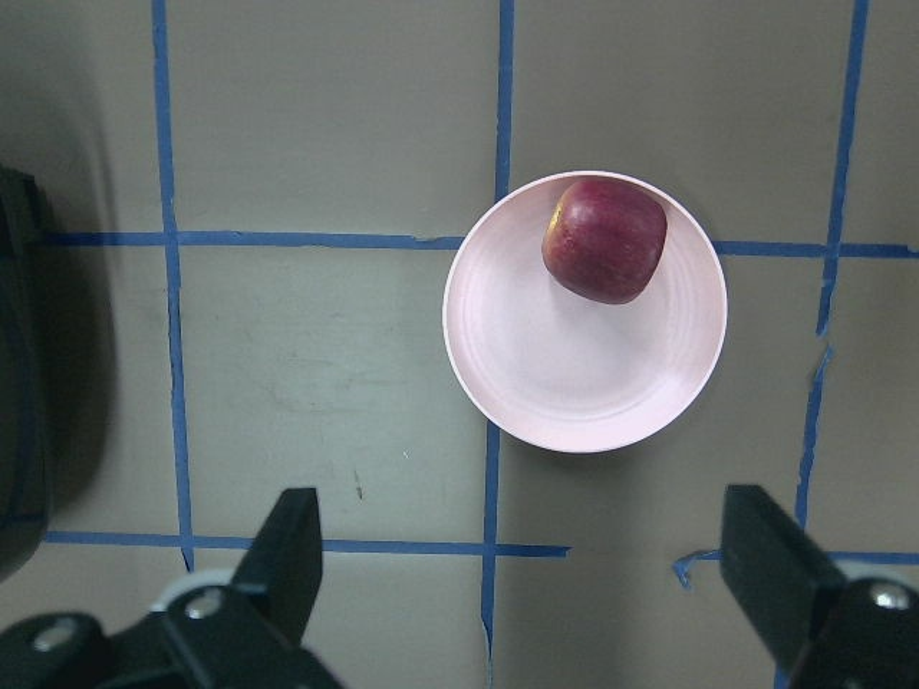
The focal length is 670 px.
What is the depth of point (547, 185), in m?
0.452
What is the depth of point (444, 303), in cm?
46.5
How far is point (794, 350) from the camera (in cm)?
49.8
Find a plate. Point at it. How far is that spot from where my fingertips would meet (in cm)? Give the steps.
Where the fingertips would meet: pixel (519, 504), depth: about 15.9 cm
Plate: pixel (576, 373), depth: about 49.5 cm
Forward = object depth - fingertip depth = 49.5 - 15.9 = 33.6 cm
Right of the fingertips: about 6.6 cm
Down from the fingertips: about -1.5 cm
Distance = sqrt(forward^2 + right^2 + down^2) = sqrt(33.6^2 + 6.6^2 + (-1.5)^2) = 34.3 cm
